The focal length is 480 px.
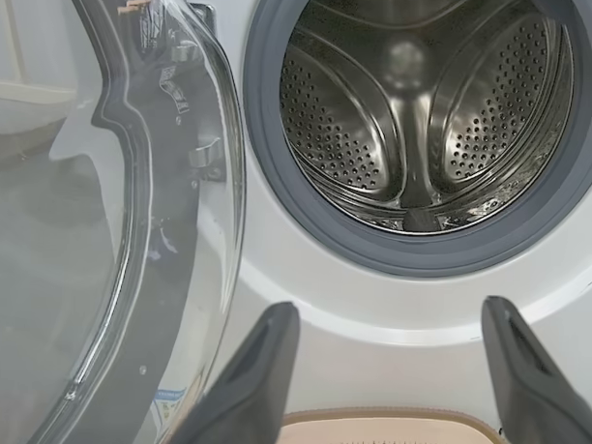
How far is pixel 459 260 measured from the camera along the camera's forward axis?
455 mm

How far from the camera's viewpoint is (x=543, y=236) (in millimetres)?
433

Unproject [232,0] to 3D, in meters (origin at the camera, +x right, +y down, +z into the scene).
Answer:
(-0.045, -0.161, 0.368)

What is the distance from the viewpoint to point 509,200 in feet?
1.479

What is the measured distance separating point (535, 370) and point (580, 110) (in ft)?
1.289

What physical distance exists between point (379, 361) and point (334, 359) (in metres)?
0.047

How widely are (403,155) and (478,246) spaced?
13.57 inches

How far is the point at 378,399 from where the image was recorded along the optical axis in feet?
1.712

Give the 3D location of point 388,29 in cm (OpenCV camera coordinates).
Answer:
(12.5, -26.5, 65.4)

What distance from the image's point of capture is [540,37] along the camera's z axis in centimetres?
59.6

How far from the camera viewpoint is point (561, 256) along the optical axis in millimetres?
437

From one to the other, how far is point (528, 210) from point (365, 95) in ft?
1.161

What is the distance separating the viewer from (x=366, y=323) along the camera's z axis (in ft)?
1.624

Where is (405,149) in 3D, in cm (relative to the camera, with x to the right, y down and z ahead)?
(17.4, -11.7, 76.0)

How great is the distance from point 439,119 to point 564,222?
0.331 meters

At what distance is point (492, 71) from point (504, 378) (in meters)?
0.655

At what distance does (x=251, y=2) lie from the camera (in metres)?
0.367

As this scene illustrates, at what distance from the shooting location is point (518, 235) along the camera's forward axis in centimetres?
43.3
